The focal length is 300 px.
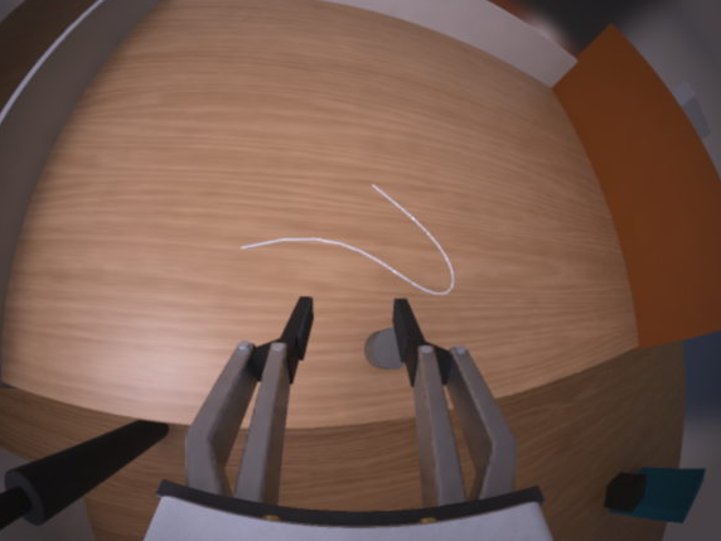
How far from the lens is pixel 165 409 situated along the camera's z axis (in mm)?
269

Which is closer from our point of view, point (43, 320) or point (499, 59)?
point (43, 320)

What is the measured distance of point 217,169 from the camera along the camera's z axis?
14.66 inches

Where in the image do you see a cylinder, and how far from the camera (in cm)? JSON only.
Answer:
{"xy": [383, 349], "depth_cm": 33.4}

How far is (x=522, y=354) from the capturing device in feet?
1.429

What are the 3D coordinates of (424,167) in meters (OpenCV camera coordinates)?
(0.110, -0.177, 0.484)

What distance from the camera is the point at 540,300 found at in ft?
1.582

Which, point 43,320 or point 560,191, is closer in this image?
point 43,320

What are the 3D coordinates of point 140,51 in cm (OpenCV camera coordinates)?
(-47.0, -46.5, 38.8)

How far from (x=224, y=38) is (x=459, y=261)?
2.147ft

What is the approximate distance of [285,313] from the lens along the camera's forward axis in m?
0.348

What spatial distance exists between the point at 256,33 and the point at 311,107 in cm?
28.5

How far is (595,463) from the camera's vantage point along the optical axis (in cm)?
119.3

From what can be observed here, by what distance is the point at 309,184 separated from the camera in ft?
1.338

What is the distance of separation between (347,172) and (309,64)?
0.276 metres

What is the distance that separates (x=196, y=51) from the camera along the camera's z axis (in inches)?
16.71

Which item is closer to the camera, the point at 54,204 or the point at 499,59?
the point at 54,204

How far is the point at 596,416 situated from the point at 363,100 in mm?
2065
